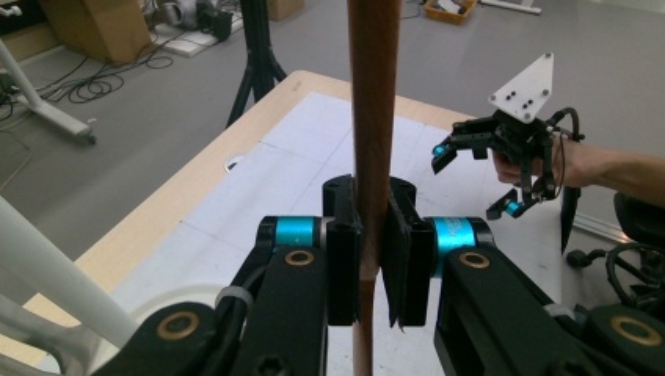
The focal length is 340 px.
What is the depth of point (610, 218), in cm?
135.5
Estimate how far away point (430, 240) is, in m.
0.076
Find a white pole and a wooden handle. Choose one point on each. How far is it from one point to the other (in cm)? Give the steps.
White pole: at (33, 259), depth ≈ 15.7 cm
Wooden handle: at (367, 93), depth ≈ 6.7 cm
Offset across the image ≈ 15.6 cm
Depth offset = 15.7 - 6.7 = 9.0 cm
Total distance = √(offset across the image² + depth offset²) = √(15.6² + 9.0²) = 18.0 cm
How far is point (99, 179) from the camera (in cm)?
138.0
